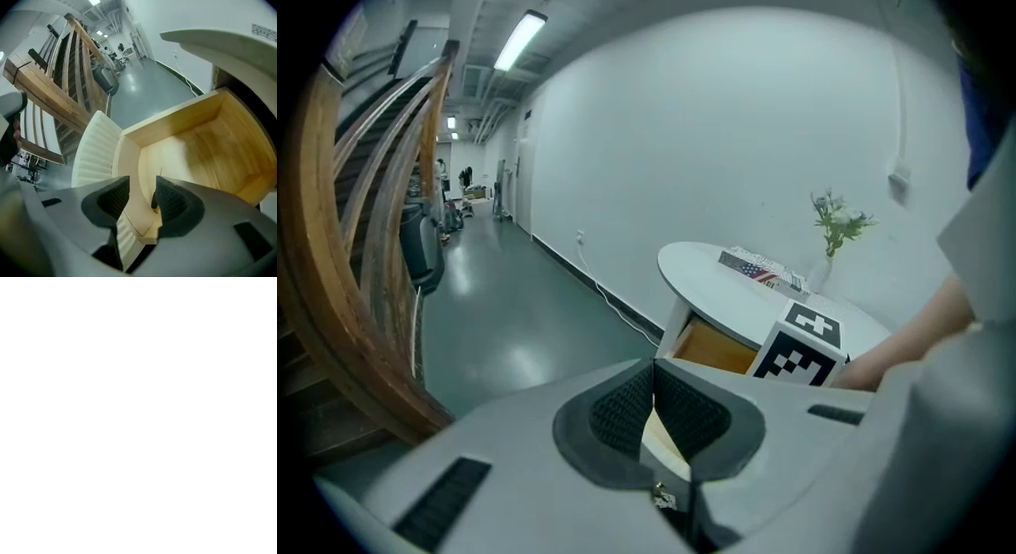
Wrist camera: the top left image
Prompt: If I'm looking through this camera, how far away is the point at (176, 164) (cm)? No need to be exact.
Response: around 20 cm

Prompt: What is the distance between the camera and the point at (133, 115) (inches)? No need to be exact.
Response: around 45 in

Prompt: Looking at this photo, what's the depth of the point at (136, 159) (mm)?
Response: around 245 mm

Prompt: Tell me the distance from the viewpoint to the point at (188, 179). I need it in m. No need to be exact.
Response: around 0.17 m

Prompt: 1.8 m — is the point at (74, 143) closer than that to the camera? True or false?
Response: true

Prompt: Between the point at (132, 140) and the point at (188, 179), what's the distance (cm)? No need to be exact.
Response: around 18 cm

